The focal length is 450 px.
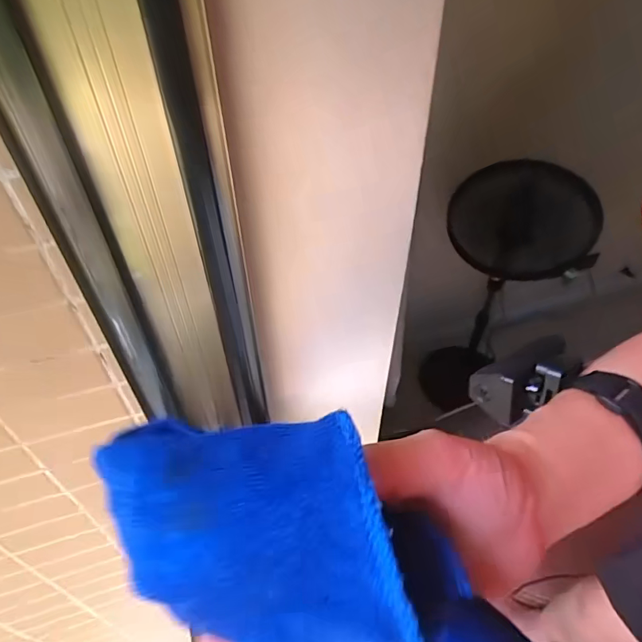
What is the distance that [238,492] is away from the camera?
0.384 ft

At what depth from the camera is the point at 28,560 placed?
0.58 meters

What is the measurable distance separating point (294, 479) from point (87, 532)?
1.908 ft

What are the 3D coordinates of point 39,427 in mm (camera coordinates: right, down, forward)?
(-259, 99, 420)

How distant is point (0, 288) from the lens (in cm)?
31.6

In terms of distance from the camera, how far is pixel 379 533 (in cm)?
11.1

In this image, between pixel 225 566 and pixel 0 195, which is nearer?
pixel 225 566

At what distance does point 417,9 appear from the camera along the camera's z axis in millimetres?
368

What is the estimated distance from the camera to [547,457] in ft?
0.65

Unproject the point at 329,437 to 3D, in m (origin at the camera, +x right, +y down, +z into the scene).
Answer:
(0.003, 0.033, 0.130)

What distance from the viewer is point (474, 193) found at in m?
1.31

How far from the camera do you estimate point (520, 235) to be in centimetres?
141.0

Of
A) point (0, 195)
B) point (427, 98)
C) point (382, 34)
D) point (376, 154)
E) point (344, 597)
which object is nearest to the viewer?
point (344, 597)

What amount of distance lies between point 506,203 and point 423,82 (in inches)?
38.18

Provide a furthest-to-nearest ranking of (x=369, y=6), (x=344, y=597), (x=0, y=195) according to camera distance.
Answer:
(x=369, y=6) → (x=0, y=195) → (x=344, y=597)

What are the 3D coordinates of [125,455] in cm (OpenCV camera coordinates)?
(-5.8, 4.0, 13.6)

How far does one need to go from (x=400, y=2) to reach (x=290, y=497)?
37.9 centimetres

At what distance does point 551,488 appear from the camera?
0.641ft

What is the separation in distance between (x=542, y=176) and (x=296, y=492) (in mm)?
1417

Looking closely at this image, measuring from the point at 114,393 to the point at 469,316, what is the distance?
2059 mm

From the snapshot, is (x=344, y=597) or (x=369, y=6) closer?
(x=344, y=597)

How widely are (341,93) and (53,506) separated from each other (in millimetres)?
549

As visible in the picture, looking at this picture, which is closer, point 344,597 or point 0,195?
point 344,597
